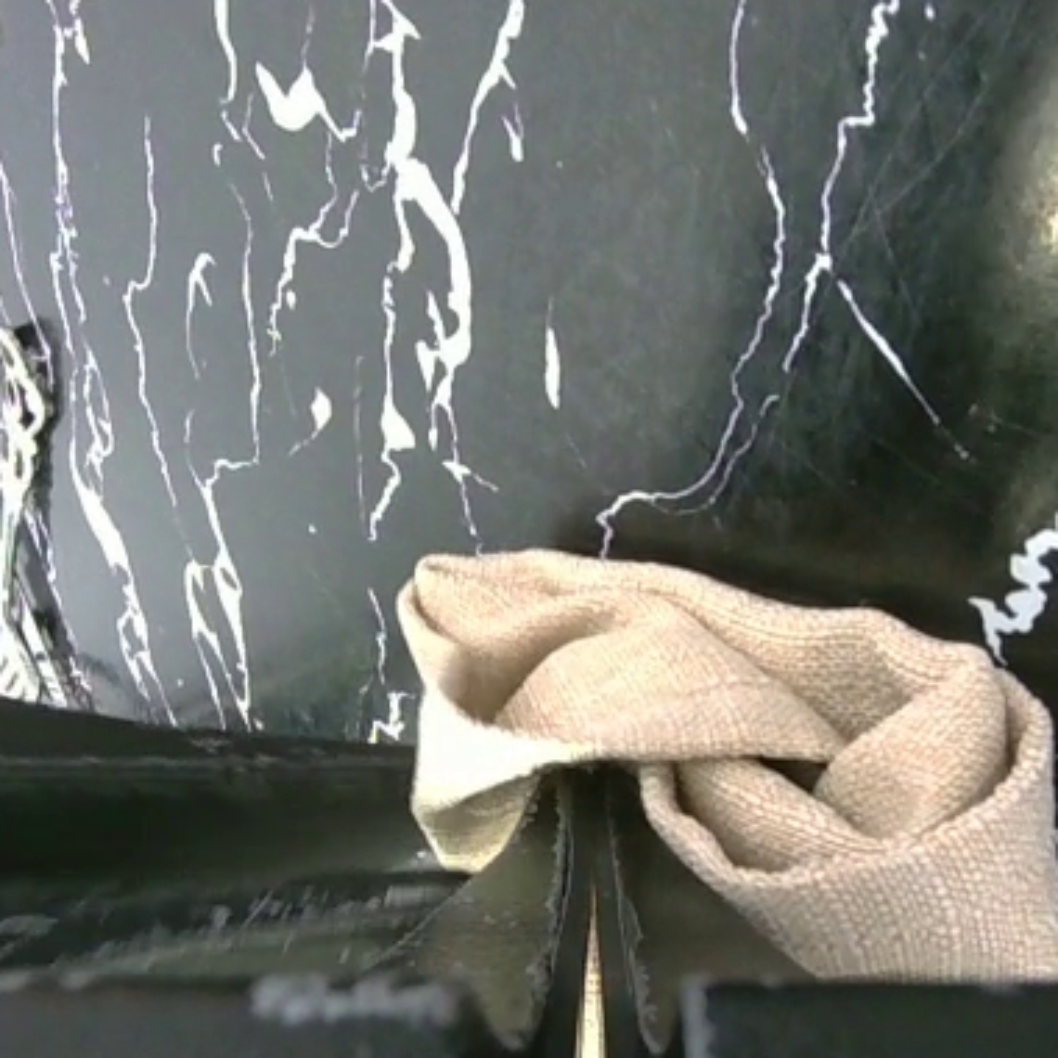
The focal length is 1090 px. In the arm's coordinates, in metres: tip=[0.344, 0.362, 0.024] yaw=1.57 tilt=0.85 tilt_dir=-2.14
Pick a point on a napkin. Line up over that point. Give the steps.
Napkin: at (817, 728)
Spot straight below the gripper: (655, 745)
Error right in the picture ≈ 0.035 m
Error up in the picture ≈ 0.023 m
Picture right, in the arm's axes = (cos(yaw), sin(yaw)) = (cos(1.57), sin(1.57)) = (0.001, 1.000)
Picture up, in the arm's axes = (-sin(yaw), cos(yaw)) = (-1.000, 0.001)
Move = error right × picture right + error up × picture up = 0.035 × (0.001, 1.000) + 0.023 × (-1.000, 0.001) = (-0.023, 0.035) m
Target = tip + move = (0.344, 0.362) + (-0.023, 0.035) = (0.321, 0.397) m
Length of the move = √((-0.023)² + 0.035²) = 0.042 m
Lined up to begin with (within 0.02 m)? 0.042 ≥ 0.02, so no
